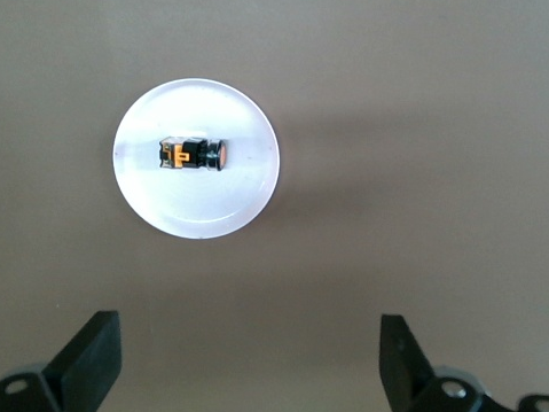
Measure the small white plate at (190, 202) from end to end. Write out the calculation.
Actual span: about 18.6 cm
Endpoints: (114, 158), (279, 158)
Span in pixels = 279 - 114 = 165 px
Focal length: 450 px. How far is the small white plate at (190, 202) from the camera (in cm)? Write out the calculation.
Depth = focal length * actual span / span in pixels = 450 * 18.6 / 165 = 50.7 cm
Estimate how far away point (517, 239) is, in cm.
56.7
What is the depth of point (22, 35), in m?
0.474
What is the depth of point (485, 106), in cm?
52.2
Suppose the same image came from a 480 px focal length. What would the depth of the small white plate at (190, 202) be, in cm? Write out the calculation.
Depth = focal length * actual span / span in pixels = 480 * 18.6 / 165 = 54.1 cm
